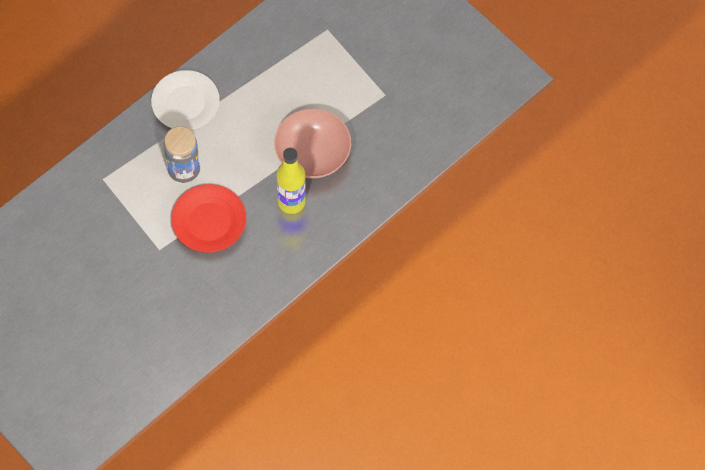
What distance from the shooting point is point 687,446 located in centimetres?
462.6

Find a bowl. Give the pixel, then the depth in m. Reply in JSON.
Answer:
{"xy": [314, 141], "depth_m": 4.211}

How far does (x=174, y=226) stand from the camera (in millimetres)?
4102

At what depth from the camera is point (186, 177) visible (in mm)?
4140

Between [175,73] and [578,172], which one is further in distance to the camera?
[578,172]

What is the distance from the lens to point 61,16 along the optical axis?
5.083 meters

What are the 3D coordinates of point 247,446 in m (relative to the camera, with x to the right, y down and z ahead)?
(-0.252, 0.511, 4.607)

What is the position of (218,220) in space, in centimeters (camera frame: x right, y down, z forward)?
(-29.0, -3.1, 412.9)

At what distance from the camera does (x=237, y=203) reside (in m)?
4.131

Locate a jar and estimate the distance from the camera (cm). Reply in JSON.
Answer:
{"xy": [181, 154], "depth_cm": 404.3}

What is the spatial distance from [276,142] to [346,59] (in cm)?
27.6

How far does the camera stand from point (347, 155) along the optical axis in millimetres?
4154

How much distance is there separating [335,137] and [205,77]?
0.325 m

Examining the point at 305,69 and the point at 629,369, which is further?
the point at 629,369

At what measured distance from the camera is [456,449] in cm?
461.4

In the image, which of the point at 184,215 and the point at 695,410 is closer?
the point at 184,215

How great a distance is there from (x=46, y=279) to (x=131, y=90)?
1.041 metres

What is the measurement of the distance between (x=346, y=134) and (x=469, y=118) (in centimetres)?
28.2

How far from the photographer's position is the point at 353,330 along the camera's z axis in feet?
15.533
